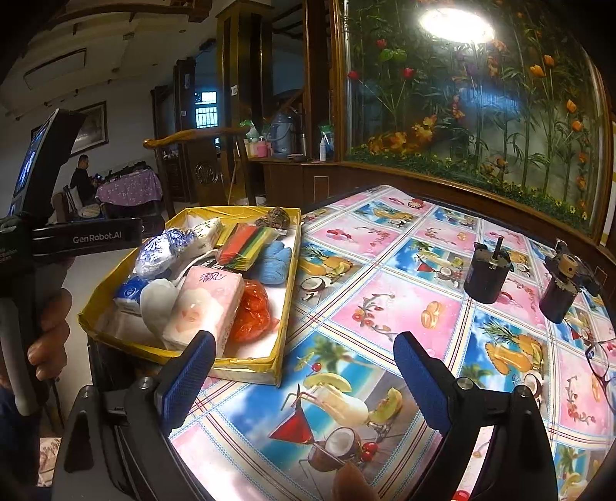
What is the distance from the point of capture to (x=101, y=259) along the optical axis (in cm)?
201.8

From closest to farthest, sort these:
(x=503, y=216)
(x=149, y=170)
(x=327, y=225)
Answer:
1. (x=327, y=225)
2. (x=503, y=216)
3. (x=149, y=170)

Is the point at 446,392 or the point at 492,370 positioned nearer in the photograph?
the point at 446,392

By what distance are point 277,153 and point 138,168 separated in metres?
3.063

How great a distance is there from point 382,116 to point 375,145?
21.1cm

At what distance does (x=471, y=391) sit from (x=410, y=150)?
1.494 meters

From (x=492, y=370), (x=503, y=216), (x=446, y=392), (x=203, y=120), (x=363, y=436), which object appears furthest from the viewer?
(x=203, y=120)

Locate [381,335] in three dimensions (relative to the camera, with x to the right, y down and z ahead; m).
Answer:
(0.080, 0.071, 0.230)

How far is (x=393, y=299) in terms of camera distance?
27.8 cm

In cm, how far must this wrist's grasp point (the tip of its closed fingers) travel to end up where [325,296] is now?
15.9

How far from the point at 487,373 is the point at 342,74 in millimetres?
1738

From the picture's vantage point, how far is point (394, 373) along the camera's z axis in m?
0.187

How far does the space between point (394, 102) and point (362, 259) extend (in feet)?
4.437

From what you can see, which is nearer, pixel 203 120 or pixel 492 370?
pixel 492 370

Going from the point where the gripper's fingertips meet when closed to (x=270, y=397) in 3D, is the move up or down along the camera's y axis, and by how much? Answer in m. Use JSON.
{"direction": "down", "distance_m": 0.072}

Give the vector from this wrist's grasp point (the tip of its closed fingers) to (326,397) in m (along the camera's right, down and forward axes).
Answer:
(0.018, 0.071, 0.044)

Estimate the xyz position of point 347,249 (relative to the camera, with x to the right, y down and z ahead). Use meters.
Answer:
(0.073, -0.029, 0.390)

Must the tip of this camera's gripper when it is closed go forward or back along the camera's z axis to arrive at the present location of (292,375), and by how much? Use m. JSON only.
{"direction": "forward", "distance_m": 0.064}

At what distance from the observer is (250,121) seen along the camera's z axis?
6.102ft

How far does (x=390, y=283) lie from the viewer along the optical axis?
0.304 meters

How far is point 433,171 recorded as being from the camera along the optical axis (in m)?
1.176

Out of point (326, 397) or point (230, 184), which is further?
point (230, 184)

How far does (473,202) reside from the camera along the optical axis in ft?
3.368

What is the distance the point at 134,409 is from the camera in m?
0.049

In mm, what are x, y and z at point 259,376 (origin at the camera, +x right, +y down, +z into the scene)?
(-36, 88, 172)

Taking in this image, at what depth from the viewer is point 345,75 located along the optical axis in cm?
120.1

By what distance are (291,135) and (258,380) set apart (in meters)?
1.820
